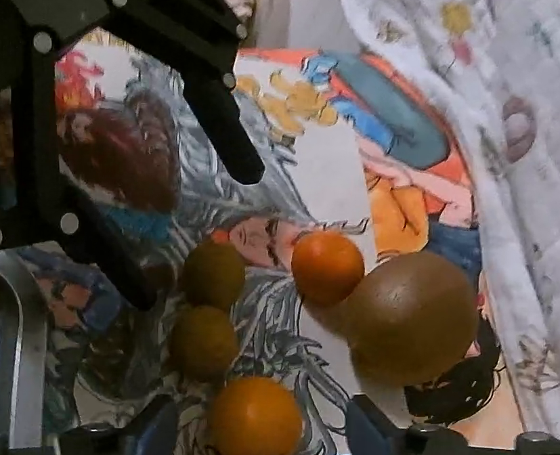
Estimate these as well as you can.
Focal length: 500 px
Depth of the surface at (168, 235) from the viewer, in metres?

0.233 metres or so.

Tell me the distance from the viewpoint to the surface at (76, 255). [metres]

Close to 0.166 metres.

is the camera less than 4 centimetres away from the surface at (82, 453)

No.

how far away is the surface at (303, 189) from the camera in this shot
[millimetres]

Somewhere near 274 millimetres.

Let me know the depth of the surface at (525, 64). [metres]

About 0.277 metres from the camera.

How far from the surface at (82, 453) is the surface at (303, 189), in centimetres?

Close to 21.0 centimetres.

